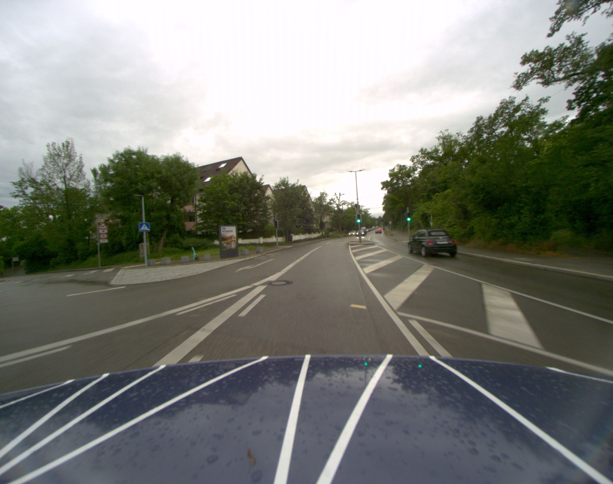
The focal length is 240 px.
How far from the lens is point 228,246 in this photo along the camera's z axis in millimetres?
18404

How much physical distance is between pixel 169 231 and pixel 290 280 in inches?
959

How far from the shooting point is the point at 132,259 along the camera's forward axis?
83.5ft

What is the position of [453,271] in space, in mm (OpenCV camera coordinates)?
(5541, 1111, 9167)

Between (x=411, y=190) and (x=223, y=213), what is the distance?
179ft

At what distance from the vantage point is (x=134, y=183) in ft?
70.3

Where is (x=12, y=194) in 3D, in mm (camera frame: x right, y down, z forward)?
(-50403, -8162, 41377)

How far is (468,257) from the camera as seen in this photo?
12.8m

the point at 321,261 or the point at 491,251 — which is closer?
the point at 321,261

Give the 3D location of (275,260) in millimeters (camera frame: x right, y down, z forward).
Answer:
(-2010, 1162, 15520)

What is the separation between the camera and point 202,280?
32.4 feet

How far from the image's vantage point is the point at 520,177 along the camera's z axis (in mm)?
12131

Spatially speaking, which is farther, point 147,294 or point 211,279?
point 211,279

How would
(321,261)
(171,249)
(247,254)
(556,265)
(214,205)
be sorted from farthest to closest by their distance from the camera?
(214,205)
(171,249)
(247,254)
(321,261)
(556,265)

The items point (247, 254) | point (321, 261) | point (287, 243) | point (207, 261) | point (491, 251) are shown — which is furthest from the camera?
point (287, 243)

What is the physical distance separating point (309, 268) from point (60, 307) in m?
8.12

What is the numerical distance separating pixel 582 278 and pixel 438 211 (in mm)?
18457

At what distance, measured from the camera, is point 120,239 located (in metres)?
26.9

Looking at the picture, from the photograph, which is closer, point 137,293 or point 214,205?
point 137,293

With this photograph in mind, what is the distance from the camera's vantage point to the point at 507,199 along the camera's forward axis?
45.4ft

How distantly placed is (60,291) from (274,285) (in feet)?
30.4

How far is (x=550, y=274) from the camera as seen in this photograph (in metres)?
7.98

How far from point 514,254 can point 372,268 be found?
873cm
